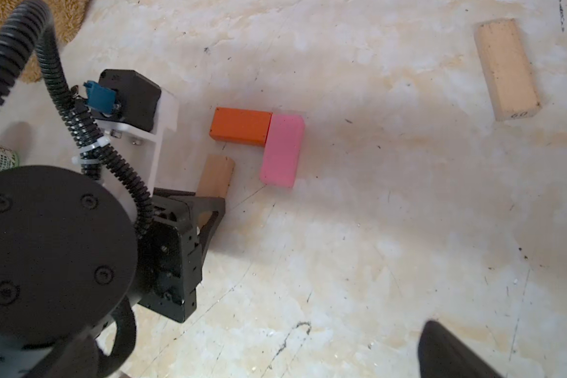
the loose tan block distance (gripper tips) = 0.272 metres
